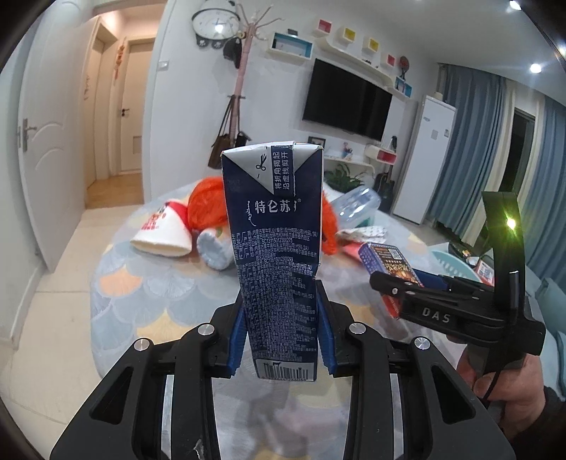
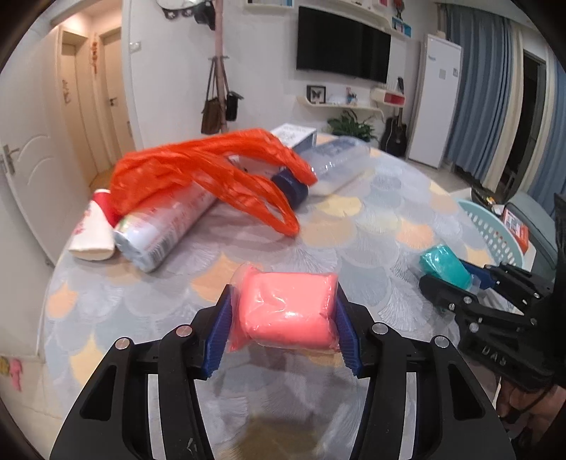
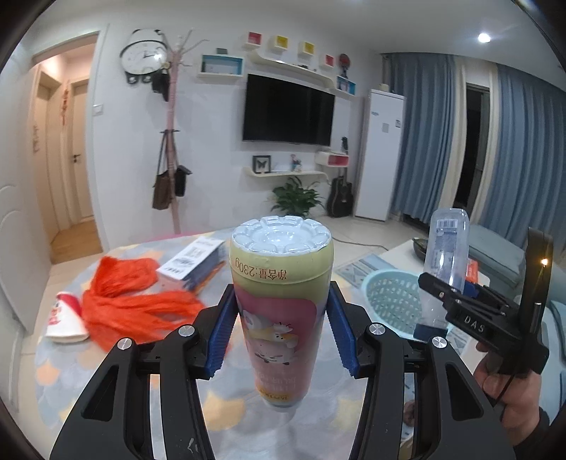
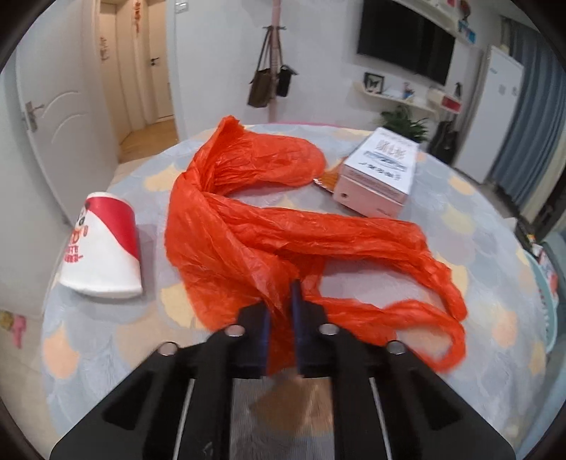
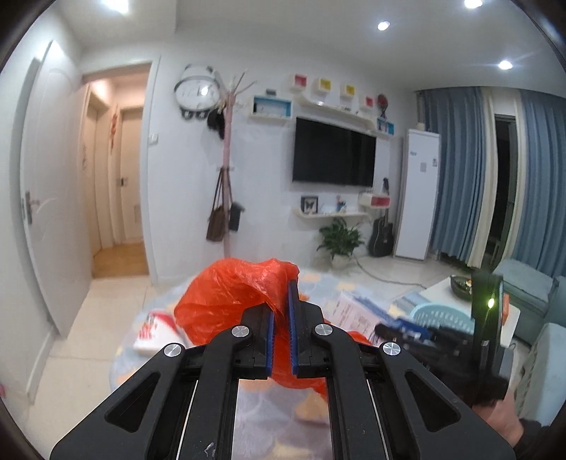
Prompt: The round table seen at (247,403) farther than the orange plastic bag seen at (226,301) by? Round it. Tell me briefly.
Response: Around 4 in deeper.

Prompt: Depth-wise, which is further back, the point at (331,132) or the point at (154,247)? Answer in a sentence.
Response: The point at (331,132) is further away.

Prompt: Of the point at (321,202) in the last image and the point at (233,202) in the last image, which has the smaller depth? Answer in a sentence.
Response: I'd say the point at (233,202) in the last image.

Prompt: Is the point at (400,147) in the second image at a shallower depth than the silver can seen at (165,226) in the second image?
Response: nope

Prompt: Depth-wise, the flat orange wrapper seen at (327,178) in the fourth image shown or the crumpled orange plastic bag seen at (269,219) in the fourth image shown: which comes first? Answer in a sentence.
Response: The crumpled orange plastic bag is closer.

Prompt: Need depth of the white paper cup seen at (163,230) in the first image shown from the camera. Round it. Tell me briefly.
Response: Around 10 in.

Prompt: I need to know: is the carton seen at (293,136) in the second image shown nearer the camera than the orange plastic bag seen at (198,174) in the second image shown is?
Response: nope

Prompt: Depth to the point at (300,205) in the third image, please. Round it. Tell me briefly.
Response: 82 in.

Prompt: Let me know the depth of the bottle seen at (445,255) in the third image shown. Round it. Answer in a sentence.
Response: The depth is 7 in.

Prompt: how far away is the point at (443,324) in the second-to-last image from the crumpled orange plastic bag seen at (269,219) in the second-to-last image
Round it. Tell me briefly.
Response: About 6 in.

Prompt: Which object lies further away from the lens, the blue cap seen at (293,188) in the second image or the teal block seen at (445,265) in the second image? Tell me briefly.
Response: Looks like the blue cap.

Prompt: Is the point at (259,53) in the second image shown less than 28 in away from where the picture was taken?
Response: nope

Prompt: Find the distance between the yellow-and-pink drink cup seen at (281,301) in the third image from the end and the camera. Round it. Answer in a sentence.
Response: I'd estimate 3 in.

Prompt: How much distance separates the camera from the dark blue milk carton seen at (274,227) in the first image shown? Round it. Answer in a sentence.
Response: The depth is 3 in.

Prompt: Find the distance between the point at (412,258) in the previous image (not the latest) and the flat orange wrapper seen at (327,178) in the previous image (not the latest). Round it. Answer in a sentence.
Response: It's about 5 in.

